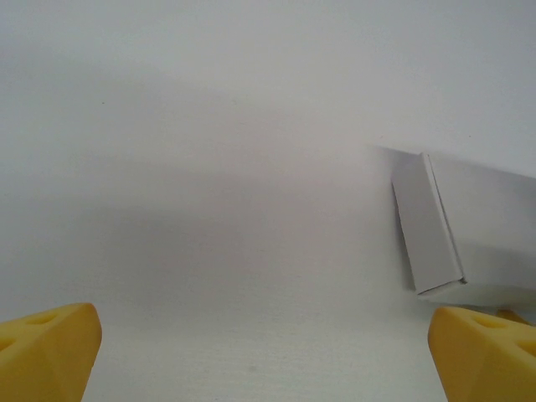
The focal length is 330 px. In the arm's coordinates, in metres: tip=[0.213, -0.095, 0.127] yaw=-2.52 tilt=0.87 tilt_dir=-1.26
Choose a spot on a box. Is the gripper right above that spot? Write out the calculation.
Box: pixel (467, 215)
Going straight down, the gripper lands at: (204, 323)
Gap right in the picture ≈ 0.169 m
Gap up in the picture ≈ 0.070 m
Picture right, in the arm's axes = (cos(yaw), sin(yaw)) = (cos(-2.52), sin(-2.52)) = (-0.813, -0.582)
Picture up, in the arm's axes = (-sin(yaw), cos(yaw)) = (0.582, -0.813)
Move = gap right × picture right + gap up × picture up = 0.169 × (-0.813, -0.582) + 0.070 × (0.582, -0.813) = (-0.097, -0.155) m
Goal = tip + move = (0.213, -0.095) + (-0.097, -0.155) = (0.116, -0.250) m
Distance to move = √((-0.097)² + (-0.155)²) = 0.183 m
Lined up (within 0.02 m)? 0.183 ≥ 0.02, so no
